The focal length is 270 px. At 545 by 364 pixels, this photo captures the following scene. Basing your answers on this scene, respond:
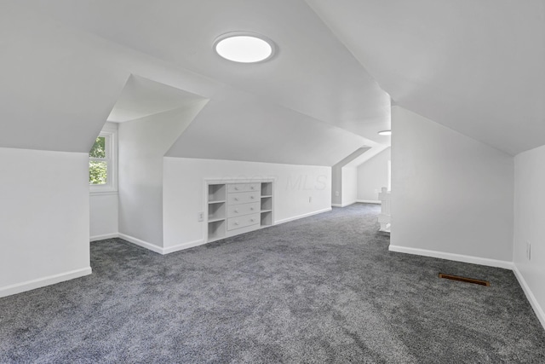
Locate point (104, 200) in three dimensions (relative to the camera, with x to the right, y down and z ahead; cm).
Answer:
(-263, 29, 420)

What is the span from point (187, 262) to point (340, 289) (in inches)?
69.8

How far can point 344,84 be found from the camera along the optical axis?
2.62 meters

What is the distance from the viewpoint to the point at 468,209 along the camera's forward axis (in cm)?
314

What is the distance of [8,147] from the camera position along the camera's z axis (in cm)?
234

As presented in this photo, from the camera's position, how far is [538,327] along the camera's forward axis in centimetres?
179

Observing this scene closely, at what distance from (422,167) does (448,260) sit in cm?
115

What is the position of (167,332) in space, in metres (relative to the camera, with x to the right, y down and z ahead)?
(-0.69, 0.99, 1.77)

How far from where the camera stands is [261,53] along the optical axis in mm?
1933

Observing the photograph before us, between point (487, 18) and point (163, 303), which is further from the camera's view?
point (163, 303)

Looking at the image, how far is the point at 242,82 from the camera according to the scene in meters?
2.58

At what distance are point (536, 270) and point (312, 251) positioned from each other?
2.15 m

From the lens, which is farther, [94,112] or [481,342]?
[94,112]

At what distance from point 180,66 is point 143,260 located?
2264mm

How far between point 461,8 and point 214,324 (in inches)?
81.2

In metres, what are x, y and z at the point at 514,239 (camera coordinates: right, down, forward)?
(2.59, 0.62, 2.88)

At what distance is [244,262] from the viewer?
318cm

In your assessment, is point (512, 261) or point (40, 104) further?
point (512, 261)

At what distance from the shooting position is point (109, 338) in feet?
5.60

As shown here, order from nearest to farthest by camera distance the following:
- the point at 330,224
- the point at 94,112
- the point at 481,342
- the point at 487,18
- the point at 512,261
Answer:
1. the point at 487,18
2. the point at 481,342
3. the point at 94,112
4. the point at 512,261
5. the point at 330,224

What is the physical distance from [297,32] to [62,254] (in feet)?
9.62

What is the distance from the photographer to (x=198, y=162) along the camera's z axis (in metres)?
3.91

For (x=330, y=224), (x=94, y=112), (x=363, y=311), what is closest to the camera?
(x=363, y=311)
